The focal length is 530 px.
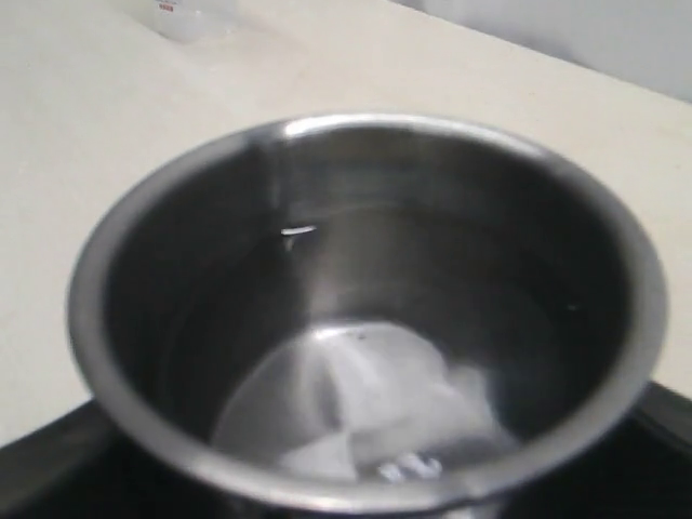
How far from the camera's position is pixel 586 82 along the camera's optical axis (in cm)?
40.2

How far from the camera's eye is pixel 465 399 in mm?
125

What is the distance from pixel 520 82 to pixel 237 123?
210 mm

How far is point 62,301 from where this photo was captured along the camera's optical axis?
0.225 metres

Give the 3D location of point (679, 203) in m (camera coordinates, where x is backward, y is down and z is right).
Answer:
(-0.290, -0.018, 0.180)

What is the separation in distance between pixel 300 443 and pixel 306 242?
46 mm

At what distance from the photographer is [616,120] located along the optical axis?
35.9cm

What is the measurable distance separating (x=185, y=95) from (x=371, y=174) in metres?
0.291

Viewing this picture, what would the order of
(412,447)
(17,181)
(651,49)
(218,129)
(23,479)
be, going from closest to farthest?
(23,479), (412,447), (17,181), (218,129), (651,49)

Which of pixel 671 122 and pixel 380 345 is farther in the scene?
pixel 671 122

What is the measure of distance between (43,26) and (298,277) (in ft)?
1.545

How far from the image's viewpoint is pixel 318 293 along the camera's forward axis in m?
0.135

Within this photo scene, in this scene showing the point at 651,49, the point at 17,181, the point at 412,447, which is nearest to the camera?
the point at 412,447

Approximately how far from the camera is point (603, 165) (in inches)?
12.45

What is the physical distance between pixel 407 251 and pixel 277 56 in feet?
1.109

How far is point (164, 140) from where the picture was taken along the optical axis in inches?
12.85

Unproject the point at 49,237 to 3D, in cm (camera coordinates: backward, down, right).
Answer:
(-25.6, 0.0, -14.0)

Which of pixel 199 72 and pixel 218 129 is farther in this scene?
pixel 199 72

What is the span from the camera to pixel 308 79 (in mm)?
395

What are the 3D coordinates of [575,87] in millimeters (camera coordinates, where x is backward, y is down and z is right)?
(-394, -110, 169)

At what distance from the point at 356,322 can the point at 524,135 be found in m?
0.243

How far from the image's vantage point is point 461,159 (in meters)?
0.112

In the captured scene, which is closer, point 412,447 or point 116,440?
point 116,440
